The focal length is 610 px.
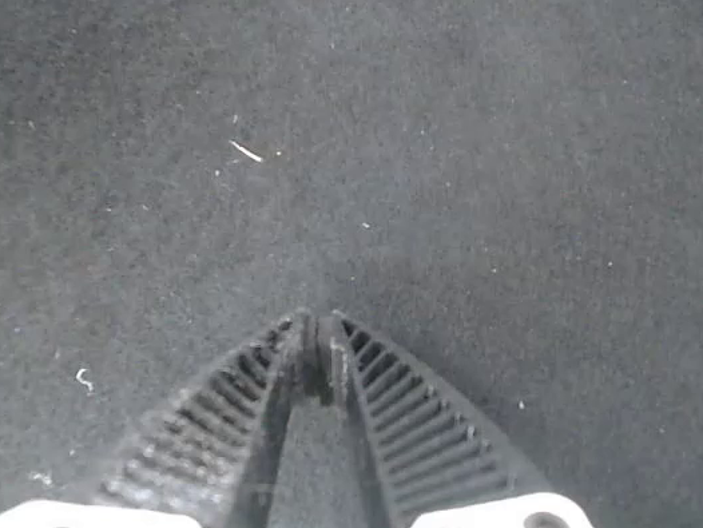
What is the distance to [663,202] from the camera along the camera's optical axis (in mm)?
142

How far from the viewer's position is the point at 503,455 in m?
0.090

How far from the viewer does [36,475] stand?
0.141 m

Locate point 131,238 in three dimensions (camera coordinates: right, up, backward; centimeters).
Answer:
(-5.2, 0.6, -14.4)

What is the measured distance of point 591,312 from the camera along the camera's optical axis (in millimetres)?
142

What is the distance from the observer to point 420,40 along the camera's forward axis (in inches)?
5.75

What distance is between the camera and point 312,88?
14.6 centimetres

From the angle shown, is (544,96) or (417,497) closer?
(417,497)

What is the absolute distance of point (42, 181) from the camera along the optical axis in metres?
0.146

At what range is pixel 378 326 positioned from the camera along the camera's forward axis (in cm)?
14.2

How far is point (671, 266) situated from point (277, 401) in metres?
0.098

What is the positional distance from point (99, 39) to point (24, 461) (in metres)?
0.101

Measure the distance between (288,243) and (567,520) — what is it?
8.7 cm

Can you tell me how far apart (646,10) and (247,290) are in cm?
11.8

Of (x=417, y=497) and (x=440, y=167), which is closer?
(x=417, y=497)

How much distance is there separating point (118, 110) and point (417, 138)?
0.237 feet

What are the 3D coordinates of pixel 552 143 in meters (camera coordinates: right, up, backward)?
(0.048, 0.029, -0.144)

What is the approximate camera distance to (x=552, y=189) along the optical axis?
143mm

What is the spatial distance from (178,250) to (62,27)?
6.3 cm

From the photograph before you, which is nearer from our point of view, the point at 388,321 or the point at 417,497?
the point at 417,497

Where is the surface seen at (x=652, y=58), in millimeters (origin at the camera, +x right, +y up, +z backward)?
(73, 50, -145)
